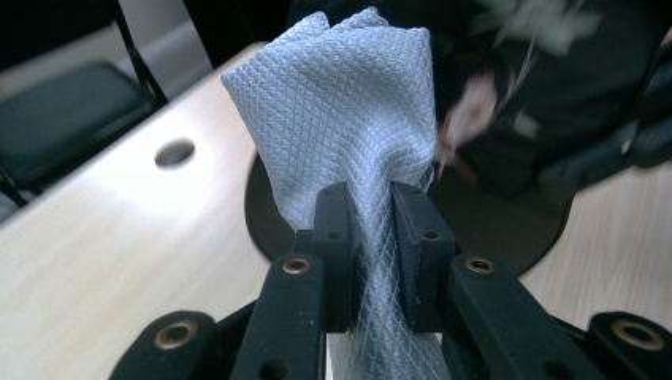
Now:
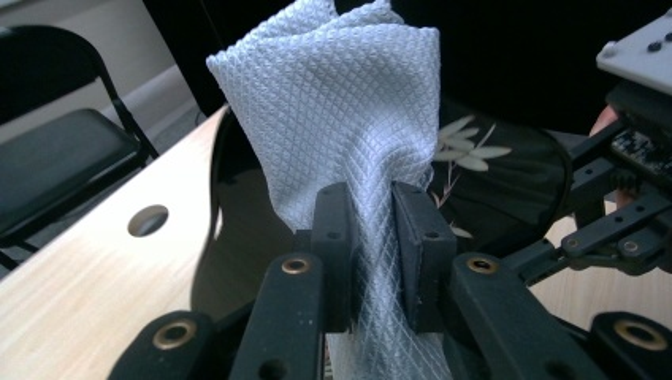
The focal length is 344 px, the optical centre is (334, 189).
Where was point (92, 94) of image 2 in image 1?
[108, 44]
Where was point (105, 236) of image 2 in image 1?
[131, 166]
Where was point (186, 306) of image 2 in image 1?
[215, 231]
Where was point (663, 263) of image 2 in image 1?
out of view
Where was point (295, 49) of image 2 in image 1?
moved
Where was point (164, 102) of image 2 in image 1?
[176, 60]
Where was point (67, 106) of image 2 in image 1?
[81, 57]
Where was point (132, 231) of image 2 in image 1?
[159, 162]
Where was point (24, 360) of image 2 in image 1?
[60, 273]
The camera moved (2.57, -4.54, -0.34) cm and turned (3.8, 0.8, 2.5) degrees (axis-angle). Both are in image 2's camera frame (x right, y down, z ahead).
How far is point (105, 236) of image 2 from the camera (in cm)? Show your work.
Match in image 1: (131, 166)
Lens distortion: small
Without the rotation = (131, 166) rotated by (-3.8, -0.8, -2.5) degrees = (124, 198)
Disparity in y = 198 - 236 = -38 px
Pixels from centre = 198 - 189 = 9 px
Depth = (focal length * move down - pixels from centre * move ahead) / disparity = (344 * (-4.54) - 9 * (-0.34)) / (-38) = (-1561.76 - (-3.06)) / (-38) = -1558.7 / (-38) = 41.0 cm
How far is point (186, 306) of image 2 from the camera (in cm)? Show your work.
Match in image 1: (215, 231)
Lens distortion: small
Without the rotation = (215, 231) rotated by (-3.8, -0.8, -2.5) degrees = (211, 260)
Disparity in y = 260 - 306 = -46 px
Pixels from centre = 260 - 189 = 71 px
Depth = (focal length * move down - pixels from centre * move ahead) / disparity = (344 * (-4.54) - 71 * (-0.34)) / (-46) = (-1561.76 - (-24.14)) / (-46) = -1537.62 / (-46) = 33.4 cm
